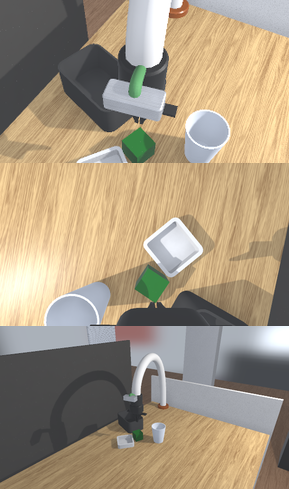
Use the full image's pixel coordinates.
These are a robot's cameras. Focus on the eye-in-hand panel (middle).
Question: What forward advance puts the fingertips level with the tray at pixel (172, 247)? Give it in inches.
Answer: approx. 4.4 in

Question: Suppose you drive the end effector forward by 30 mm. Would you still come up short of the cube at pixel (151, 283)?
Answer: yes

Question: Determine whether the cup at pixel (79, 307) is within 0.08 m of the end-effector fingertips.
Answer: no

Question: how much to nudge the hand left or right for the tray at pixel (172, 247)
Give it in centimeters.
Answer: right by 4.6 cm

